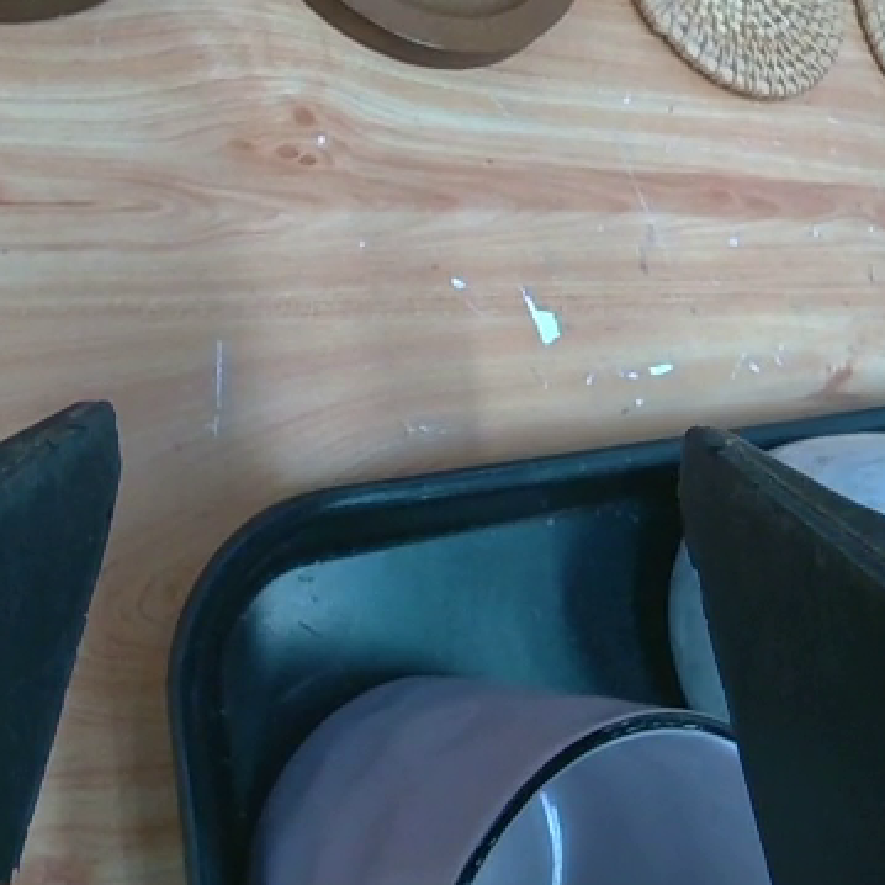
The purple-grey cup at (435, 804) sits 5.8 cm from the gripper's fingertips.
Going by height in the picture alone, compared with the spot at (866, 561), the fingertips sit higher.
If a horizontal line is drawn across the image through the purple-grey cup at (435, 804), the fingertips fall above it.
